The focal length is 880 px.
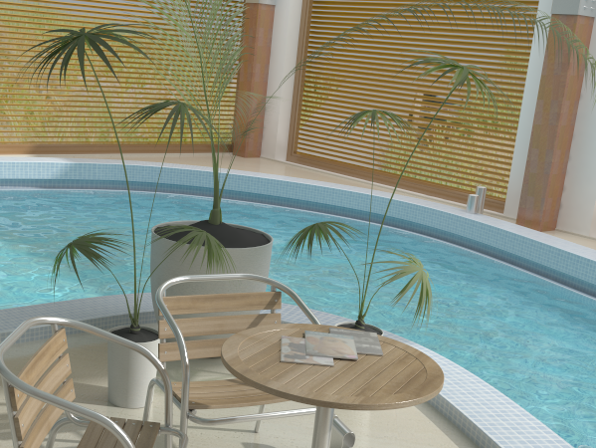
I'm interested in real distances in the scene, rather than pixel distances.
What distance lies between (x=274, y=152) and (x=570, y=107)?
483cm

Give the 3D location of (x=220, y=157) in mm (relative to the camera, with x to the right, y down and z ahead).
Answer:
(-1128, -958, 12806)

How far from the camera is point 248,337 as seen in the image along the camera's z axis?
2.90m

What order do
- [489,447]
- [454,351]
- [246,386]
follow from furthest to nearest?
[454,351]
[489,447]
[246,386]

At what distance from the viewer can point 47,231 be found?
829 cm

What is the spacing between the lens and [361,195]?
10399 millimetres

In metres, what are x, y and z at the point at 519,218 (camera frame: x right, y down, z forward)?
(2.36, -0.05, 9.65)

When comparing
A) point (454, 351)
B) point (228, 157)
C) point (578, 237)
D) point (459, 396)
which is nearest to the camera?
point (459, 396)

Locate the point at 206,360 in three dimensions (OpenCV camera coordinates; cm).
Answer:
(-49, 73, 466)

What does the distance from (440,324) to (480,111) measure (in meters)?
4.82

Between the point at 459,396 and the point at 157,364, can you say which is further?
the point at 459,396

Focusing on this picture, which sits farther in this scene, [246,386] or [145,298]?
[145,298]

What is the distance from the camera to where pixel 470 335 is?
6.52 m

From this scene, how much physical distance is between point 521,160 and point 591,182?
33.8 inches

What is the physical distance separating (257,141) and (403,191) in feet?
9.35

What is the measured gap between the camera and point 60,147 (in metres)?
11.5

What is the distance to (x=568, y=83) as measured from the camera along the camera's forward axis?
9218 mm

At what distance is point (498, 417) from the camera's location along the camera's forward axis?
13.6 feet

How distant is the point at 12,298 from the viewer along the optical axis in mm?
6169

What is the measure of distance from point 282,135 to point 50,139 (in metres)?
7.15

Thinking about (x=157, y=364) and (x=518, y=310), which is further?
(x=518, y=310)

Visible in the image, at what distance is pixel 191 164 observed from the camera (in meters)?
11.8

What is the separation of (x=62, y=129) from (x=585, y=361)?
46.2 feet
